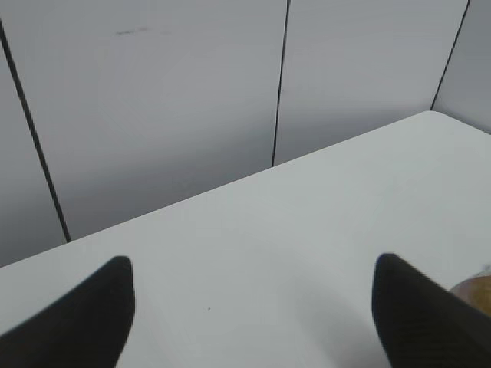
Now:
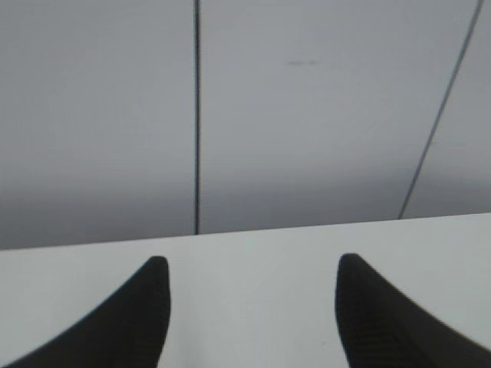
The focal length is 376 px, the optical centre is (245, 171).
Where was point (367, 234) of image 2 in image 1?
[242, 189]
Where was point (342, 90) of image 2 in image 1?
[182, 54]
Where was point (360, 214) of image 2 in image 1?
[236, 172]
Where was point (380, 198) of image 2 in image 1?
[251, 153]
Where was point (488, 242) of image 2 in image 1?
[345, 168]
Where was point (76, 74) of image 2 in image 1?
out of view
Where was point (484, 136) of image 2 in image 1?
[324, 75]
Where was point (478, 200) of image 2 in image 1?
[333, 133]
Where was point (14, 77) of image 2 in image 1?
out of view
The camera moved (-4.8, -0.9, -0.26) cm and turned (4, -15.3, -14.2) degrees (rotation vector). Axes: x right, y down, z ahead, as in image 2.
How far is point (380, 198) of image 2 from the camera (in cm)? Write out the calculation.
Same point in image 1: (251, 153)
Lens distortion: small
With the camera's turn undone = (251, 153) rotated by (-4, 15.3, 14.2) degrees = (354, 194)
Parallax in x = 354 − 380 = -26 px
Pixels from centre = 354 − 245 = 109 px
Depth = (focal length × move right − pixels from centre × move ahead) / parallax = (376 × (-4.8) − 109 × (-0.26)) / (-26) = (-1804.8 − (-28.34)) / (-26) = -1776.46 / (-26) = 68.3 cm
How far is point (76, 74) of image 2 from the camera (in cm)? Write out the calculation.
Same point in image 1: out of view, so can't triangulate
Estimated depth ≈ 45.4 cm
